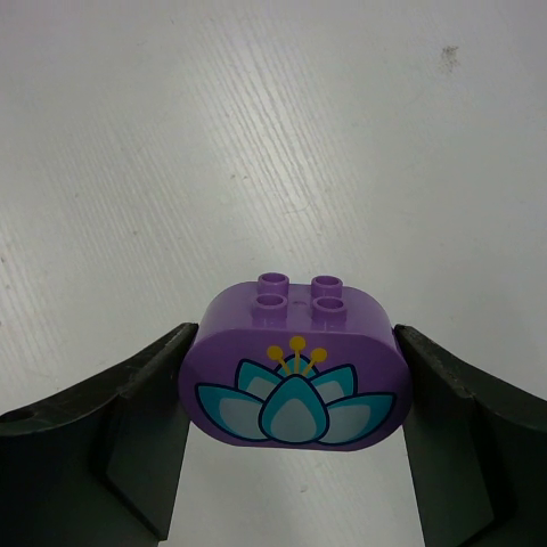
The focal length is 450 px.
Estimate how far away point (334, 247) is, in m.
0.28
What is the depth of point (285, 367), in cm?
11.7
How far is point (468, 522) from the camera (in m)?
0.08
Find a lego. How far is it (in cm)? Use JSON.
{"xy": [294, 365], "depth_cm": 11.7}
